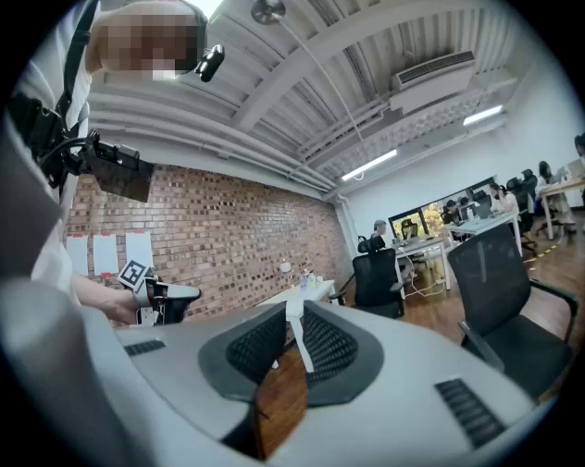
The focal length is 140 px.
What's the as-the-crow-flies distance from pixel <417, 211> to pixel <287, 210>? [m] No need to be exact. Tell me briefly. Going straight from pixel <417, 211> to pixel <287, 210> covers 3.4 meters.
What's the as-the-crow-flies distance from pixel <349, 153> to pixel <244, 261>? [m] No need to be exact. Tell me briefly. Going straight from pixel <349, 153> to pixel <244, 261> covers 3.1 meters.
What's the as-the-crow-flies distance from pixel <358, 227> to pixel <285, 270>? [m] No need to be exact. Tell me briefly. Going straight from pixel <358, 227> to pixel <285, 270> covers 2.9 meters.
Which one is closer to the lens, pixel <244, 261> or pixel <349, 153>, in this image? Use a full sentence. Of pixel <244, 261> and pixel <349, 153>, nearest the camera position is pixel <244, 261>.
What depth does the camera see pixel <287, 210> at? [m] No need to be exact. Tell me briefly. The picture puts pixel <287, 210> at a depth of 2.4 meters.
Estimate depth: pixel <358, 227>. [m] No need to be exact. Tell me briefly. Judging by eye, pixel <358, 227> is 3.8 meters from the camera.
